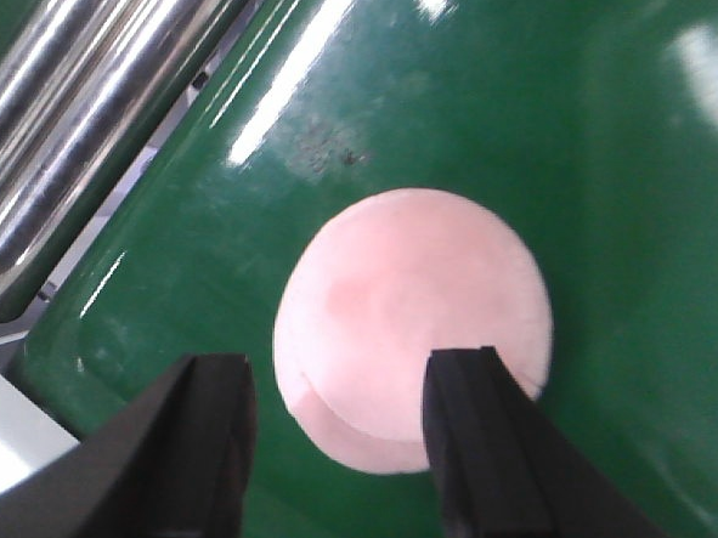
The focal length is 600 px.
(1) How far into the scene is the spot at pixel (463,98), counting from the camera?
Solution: 22.6 centimeters
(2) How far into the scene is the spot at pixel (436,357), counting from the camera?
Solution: 10.7 centimeters
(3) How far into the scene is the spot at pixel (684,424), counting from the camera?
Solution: 22.0 centimeters
